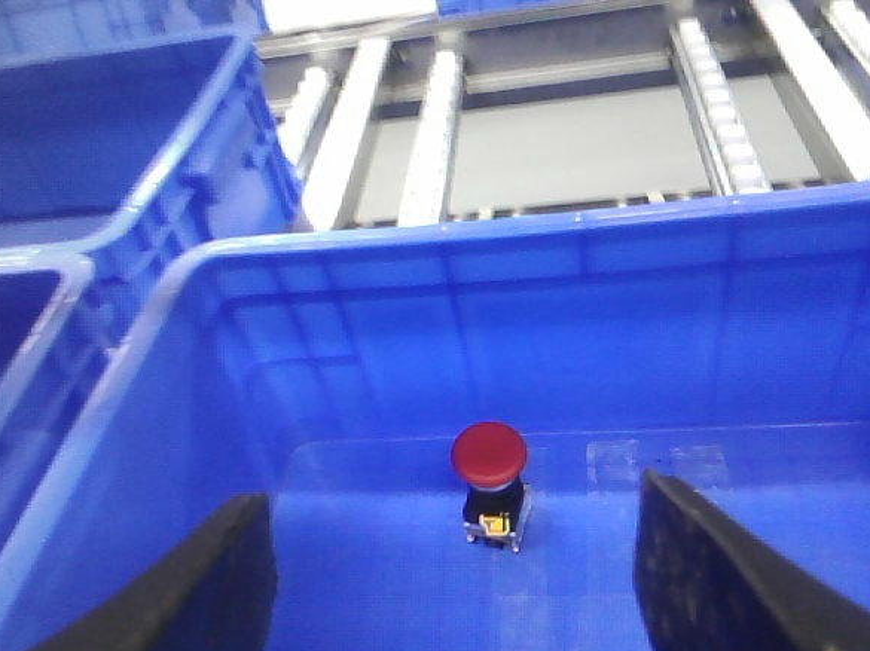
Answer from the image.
[request] what sideways move puts the gripper in line with the blue box at pixel (37, 342) in cm?
[reply] 19.0 left
[request] find the forward offset of the red button from the fingertips along the gripper's pointing direction
(Unit: cm)
[reply] 21.9
[request] How much more must the gripper move forward for its fingers to be level with the blue box at pixel (37, 342) in cm?
[reply] 22.6
